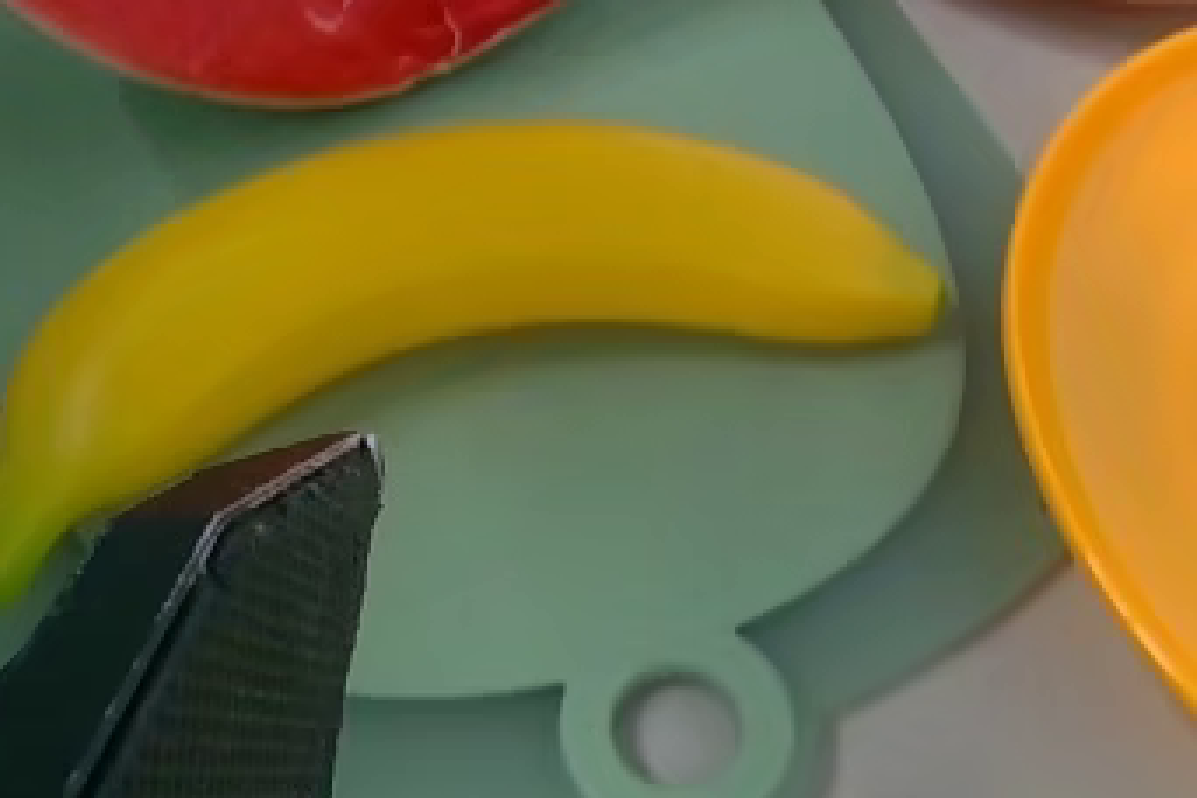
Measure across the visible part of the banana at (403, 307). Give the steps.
Actual size ≈ 13.2 cm
Opposite edges: (1, 426), (824, 183)
Apparent size = √((824 - 1)² + (426 - 183)²) = 858 px
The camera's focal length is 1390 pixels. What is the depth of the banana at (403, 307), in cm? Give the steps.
Depth = focal length × actual size / apparent size = 1390 × 13.2 / 858 = 21.4 cm
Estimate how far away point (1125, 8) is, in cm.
31.0
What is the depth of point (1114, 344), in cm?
24.1
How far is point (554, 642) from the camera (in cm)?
20.6
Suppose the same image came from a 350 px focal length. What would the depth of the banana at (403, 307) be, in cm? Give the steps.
Depth = focal length × actual size / apparent size = 350 × 13.2 / 858 = 5.4 cm
